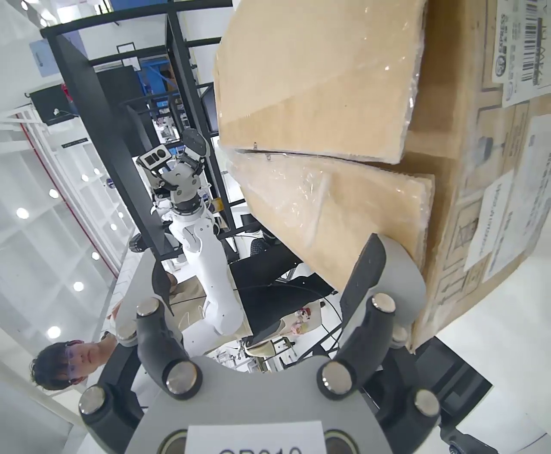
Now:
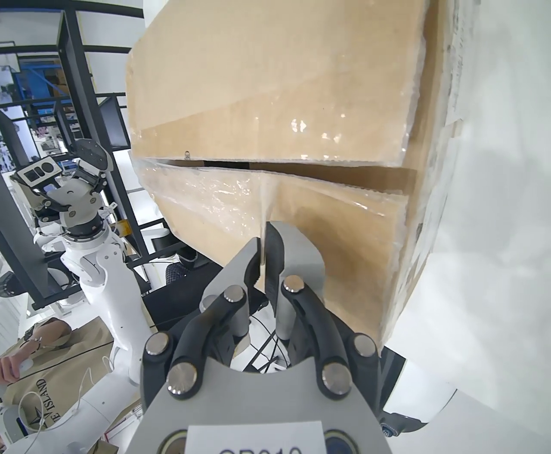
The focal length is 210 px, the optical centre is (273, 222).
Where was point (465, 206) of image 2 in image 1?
out of view
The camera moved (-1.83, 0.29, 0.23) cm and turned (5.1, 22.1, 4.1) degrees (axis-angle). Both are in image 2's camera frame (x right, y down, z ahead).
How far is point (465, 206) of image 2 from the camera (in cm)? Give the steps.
Same point in image 1: out of view, so can't triangulate
Depth ≈ 19.7 cm
